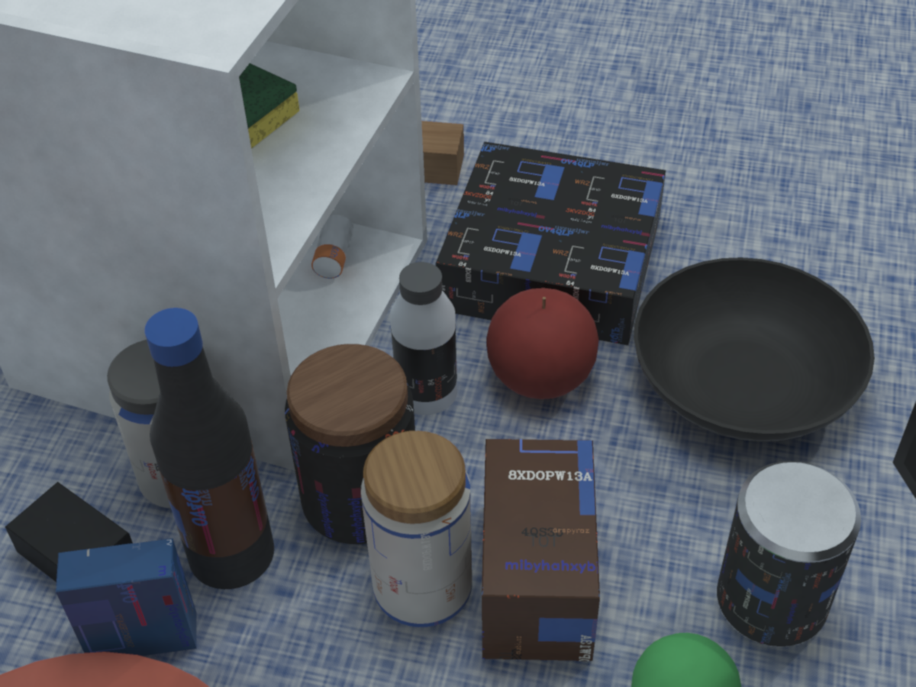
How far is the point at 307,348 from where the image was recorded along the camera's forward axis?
102.7 centimetres

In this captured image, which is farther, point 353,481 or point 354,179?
point 354,179

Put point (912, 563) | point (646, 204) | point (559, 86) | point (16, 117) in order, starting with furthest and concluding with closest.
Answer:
point (559, 86) > point (646, 204) > point (912, 563) > point (16, 117)

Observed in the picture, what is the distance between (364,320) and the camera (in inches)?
41.19

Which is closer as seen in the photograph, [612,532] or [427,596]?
[427,596]

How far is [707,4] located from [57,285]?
76.2 cm

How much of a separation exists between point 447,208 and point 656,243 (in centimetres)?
18.4

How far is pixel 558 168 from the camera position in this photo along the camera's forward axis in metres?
1.096

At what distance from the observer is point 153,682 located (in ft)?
2.712

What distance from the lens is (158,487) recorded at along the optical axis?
0.914 m

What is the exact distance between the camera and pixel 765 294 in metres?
1.040

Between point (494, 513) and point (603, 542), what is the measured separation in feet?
0.374

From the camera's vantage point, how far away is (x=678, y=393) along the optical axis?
989 millimetres

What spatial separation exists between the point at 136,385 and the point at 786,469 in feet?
1.378

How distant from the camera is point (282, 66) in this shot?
986mm

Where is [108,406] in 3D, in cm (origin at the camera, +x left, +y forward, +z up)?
(26.3, 98.7, -4.7)

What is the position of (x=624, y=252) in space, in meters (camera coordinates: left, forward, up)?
(-0.131, 1.027, 0.071)
